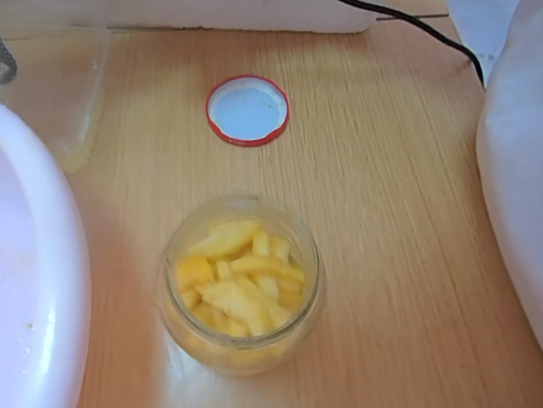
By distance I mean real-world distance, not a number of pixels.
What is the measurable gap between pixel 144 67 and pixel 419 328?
32.1 centimetres

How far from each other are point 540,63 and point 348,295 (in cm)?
18.6

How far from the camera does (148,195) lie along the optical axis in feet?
0.999

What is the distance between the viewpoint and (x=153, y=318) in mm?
265

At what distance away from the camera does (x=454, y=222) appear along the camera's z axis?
1.042ft

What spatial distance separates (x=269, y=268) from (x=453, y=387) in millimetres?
161

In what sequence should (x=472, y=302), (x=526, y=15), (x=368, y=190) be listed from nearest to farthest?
(x=526, y=15) < (x=472, y=302) < (x=368, y=190)

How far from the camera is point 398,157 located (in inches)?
13.38

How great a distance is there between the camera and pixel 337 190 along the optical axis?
1.048 feet

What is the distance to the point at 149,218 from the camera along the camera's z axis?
0.978 ft

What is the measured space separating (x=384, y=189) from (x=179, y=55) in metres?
0.232

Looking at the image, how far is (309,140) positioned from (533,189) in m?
0.157

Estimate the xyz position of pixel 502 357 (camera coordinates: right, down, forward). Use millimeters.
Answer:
(150, 100, 280)

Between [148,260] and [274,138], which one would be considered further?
[274,138]

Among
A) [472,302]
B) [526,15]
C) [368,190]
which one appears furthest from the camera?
[368,190]

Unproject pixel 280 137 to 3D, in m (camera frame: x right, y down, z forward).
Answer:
(0.006, -0.059, 0.338)

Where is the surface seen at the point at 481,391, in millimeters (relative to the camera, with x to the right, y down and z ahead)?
(131, 118, 270)

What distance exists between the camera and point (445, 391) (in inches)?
10.56

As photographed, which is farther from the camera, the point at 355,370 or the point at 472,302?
the point at 472,302

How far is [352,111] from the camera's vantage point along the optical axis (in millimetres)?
357

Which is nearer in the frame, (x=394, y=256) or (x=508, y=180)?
(x=508, y=180)

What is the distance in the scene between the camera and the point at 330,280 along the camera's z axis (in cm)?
29.0

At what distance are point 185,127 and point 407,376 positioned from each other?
0.252m
